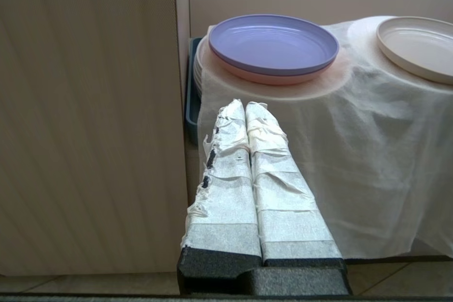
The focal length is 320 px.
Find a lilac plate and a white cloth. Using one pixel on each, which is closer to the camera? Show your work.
Lilac plate: pixel (274, 45), depth ≈ 50.2 cm
White cloth: pixel (407, 144), depth ≈ 44.5 cm
Comparison: 44.5 < 50.2
Answer: white cloth
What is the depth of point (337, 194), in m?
0.45
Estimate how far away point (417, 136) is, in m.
0.45
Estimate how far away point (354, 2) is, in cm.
66.9
